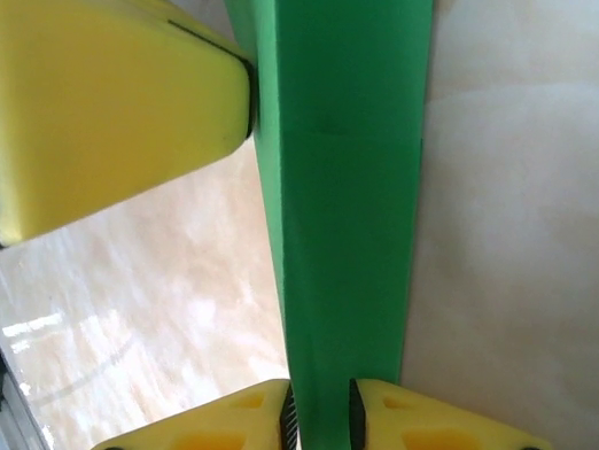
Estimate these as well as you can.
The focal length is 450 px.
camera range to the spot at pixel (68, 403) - 229 millimetres
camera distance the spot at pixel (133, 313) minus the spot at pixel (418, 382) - 78 millimetres
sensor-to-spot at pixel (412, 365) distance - 89 millimetres
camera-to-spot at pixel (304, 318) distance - 88 millimetres
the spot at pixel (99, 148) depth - 63 millimetres
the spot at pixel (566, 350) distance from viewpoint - 69 millimetres
